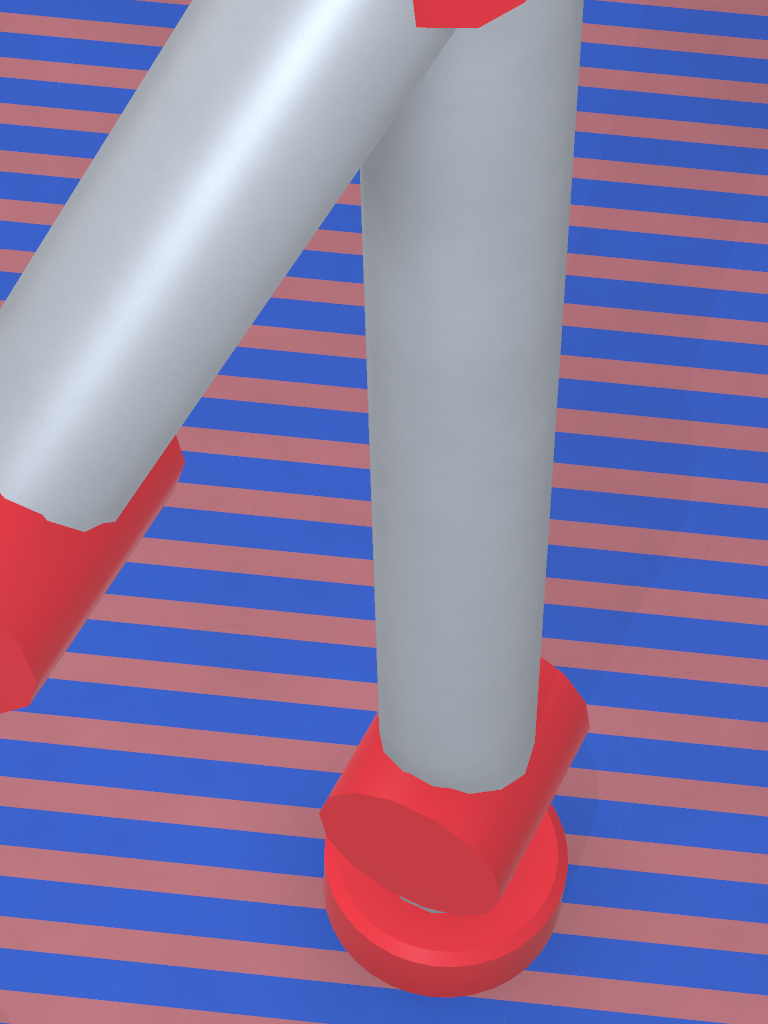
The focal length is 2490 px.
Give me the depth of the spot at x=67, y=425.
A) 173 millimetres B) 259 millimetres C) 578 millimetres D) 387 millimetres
C
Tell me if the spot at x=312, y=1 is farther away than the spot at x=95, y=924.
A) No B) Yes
A
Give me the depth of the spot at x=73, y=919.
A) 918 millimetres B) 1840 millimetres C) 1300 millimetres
A
